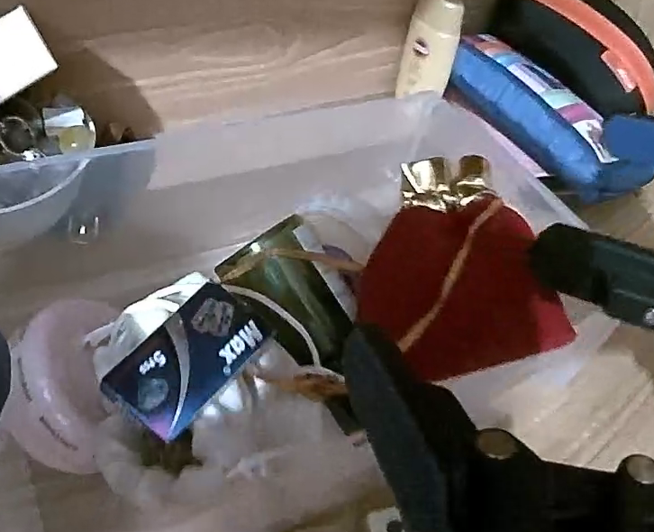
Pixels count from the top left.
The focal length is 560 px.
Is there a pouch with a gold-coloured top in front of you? Yes, there is.
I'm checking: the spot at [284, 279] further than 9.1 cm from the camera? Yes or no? yes
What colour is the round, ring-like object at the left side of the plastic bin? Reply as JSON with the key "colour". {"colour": "pink"}
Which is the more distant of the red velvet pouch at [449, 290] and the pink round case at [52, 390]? Probably the red velvet pouch.
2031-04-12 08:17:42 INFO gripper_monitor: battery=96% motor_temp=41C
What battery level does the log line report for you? The log line reports a battery level of 96%.
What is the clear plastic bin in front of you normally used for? Storing and organising things
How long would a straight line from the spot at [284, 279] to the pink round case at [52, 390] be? Looks like 9.1 cm.
